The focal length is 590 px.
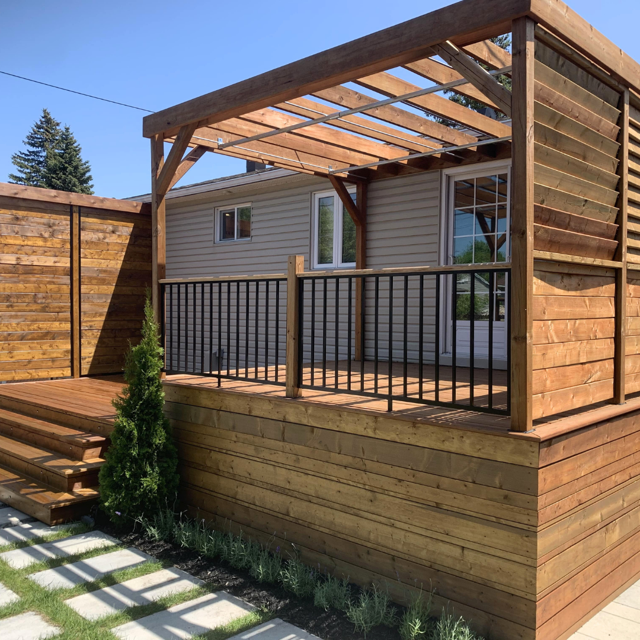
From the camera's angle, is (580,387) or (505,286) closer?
(580,387)

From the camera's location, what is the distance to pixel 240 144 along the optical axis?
532 centimetres

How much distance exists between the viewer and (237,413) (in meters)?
4.34

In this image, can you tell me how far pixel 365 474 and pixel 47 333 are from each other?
527 centimetres

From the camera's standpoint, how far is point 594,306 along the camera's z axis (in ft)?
11.2

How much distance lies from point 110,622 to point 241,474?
1424mm

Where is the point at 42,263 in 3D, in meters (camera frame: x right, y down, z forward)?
(-3.39, -0.69, 7.14)

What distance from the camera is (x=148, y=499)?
14.3 feet

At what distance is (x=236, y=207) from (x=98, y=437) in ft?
16.7

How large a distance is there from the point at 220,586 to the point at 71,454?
2131 mm

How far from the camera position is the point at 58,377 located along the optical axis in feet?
24.3

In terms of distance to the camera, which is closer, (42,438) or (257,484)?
(257,484)

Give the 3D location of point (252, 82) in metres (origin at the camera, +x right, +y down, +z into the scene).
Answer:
(-0.45, -1.61, 3.95)

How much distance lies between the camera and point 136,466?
14.1 ft

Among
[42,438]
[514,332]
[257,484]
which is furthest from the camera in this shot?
[42,438]

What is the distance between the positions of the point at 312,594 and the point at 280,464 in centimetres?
86

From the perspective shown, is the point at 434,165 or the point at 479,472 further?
the point at 434,165

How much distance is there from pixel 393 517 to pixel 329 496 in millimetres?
508

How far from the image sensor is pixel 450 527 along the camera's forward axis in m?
3.08

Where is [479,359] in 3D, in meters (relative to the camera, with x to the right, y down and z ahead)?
(1.62, 0.40, 5.97)

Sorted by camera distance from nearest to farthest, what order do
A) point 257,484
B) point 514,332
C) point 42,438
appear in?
1. point 514,332
2. point 257,484
3. point 42,438

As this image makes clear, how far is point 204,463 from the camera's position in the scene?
15.2 feet

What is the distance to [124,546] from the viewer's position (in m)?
4.13
